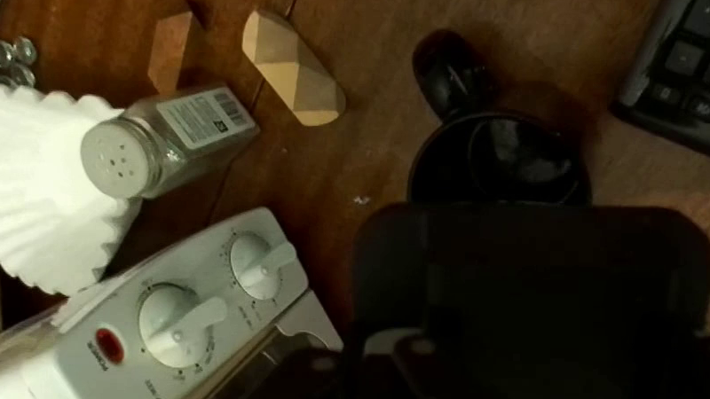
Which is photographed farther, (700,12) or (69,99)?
(69,99)

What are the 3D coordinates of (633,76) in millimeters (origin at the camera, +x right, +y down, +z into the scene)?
(137, -61, 315)

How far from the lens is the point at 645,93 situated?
313mm

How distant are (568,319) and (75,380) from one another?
0.207 m

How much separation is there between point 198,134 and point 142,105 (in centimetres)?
3.2

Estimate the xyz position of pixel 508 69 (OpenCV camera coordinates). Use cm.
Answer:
(8.5, -7.1, 35.8)

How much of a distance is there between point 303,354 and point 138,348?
201 millimetres

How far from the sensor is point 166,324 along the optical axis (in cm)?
30.3

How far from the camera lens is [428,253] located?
0.496ft

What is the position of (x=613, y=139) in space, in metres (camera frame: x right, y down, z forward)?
(0.140, -0.033, 0.346)

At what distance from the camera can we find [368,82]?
391 millimetres

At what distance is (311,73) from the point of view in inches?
15.19

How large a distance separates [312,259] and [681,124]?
242mm

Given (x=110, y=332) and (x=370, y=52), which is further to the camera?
(x=370, y=52)

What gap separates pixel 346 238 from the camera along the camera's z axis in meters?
0.427

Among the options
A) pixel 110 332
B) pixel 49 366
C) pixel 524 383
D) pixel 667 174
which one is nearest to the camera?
pixel 524 383

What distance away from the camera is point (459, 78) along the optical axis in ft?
0.997

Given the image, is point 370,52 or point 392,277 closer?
point 392,277

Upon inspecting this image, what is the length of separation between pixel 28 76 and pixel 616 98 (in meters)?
0.388

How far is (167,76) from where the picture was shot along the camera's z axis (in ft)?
1.366

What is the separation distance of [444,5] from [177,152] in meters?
0.164

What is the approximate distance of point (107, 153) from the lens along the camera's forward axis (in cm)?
34.4

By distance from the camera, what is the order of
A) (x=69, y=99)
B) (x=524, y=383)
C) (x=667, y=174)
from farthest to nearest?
(x=69, y=99)
(x=667, y=174)
(x=524, y=383)
